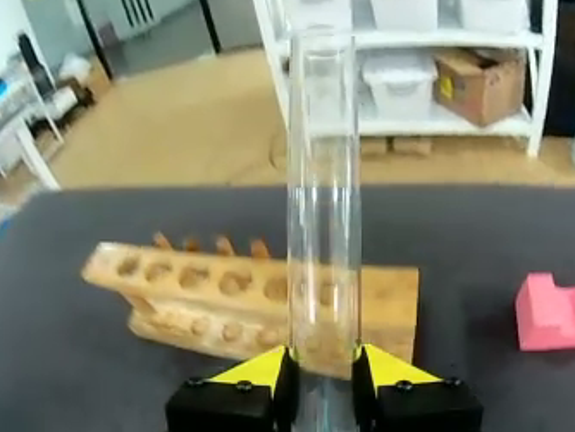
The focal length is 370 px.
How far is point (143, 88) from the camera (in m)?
2.95
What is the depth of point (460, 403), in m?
0.07
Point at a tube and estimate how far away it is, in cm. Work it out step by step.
Pixel: (324, 229)
Edges: (290, 310), (358, 310)
Size in pixels = 358 - 290 = 68 px
True size: about 1.9 cm
Depth = focal length * true size / size in pixels = 370 * 1.9 / 68 = 10.3 cm
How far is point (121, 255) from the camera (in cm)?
23.6
